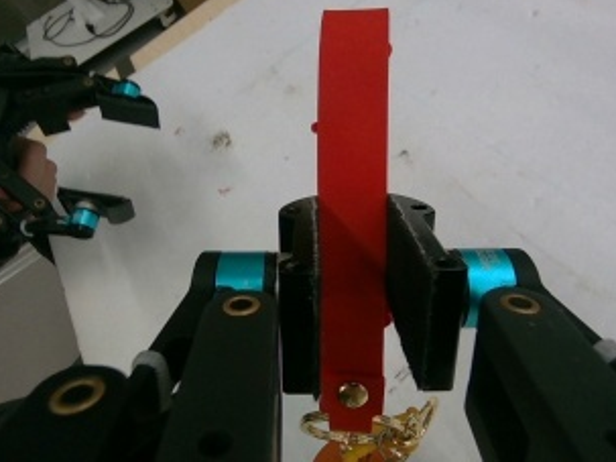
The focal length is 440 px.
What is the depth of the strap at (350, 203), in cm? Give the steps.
Physical size ≈ 9.9 cm
Edge pixels: (349, 430), (352, 11)
Apparent size = sqrt((352 - 349)^2 + (430 - 11)^2) = 419 px
Distance from the camera = focal length * physical size / apparent size = 440 * 9.9 / 419 = 10.4 cm
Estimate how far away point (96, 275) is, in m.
0.337
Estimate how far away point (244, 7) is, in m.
0.478
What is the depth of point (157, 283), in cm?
31.2
